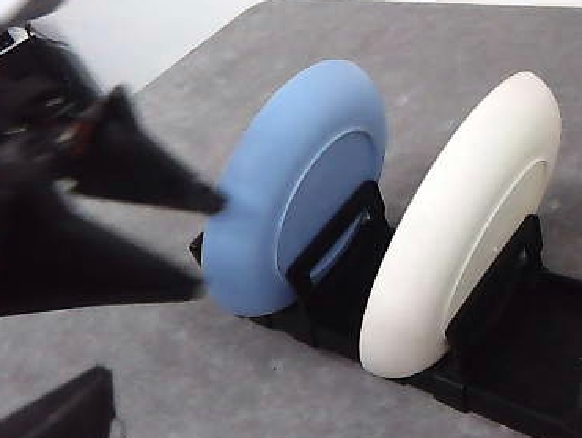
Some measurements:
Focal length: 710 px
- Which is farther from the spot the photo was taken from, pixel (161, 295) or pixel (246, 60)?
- pixel (246, 60)
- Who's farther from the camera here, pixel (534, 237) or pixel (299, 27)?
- pixel (299, 27)
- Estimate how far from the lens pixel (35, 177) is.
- 32.9 centimeters
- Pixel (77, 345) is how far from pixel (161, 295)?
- 34.3 centimeters
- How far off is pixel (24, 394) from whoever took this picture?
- 62.4 centimeters
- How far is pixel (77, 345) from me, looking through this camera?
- 64.9 centimeters
